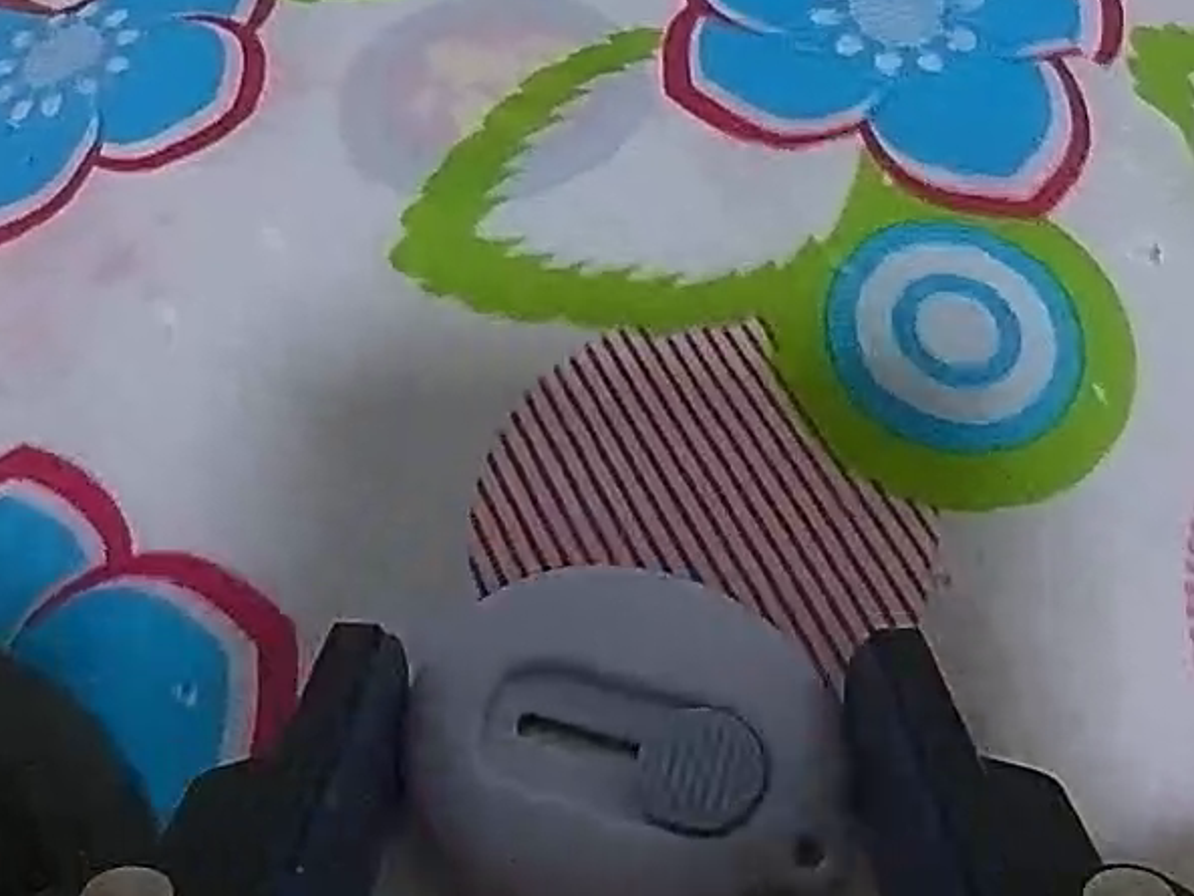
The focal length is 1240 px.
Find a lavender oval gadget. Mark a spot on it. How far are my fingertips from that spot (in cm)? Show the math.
Where the fingertips would meet: pixel (634, 692), depth ≈ 12.9 cm
Lavender oval gadget: pixel (629, 756), depth ≈ 11.2 cm
Ahead = object depth − fingertip depth = 11.2 − 12.9 = -1.7 cm
Right of the fingertips ≈ -0.1 cm
Down from the fingertips ≈ 0.2 cm
Distance = √(ahead² + right² + down²) = √((-1.7)² + (-0.1)² + 0.2²) = 1.7 cm
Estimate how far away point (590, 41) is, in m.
0.190
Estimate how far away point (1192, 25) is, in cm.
19.5
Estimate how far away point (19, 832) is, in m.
0.110
